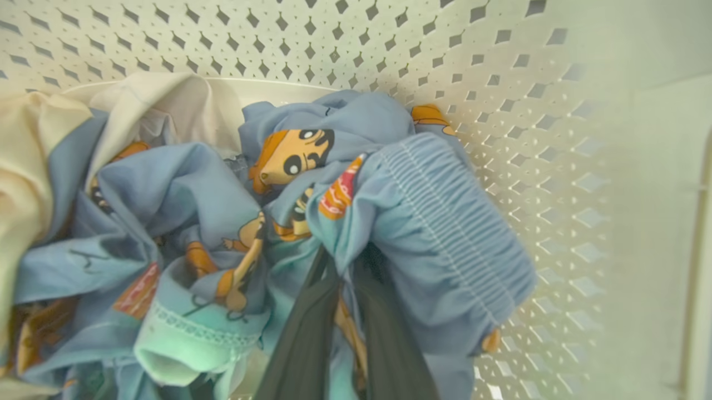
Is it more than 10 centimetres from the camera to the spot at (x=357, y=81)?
yes
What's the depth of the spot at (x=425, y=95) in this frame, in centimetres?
13.8 centimetres.
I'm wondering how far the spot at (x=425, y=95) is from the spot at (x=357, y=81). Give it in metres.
Roughly 0.035 metres.
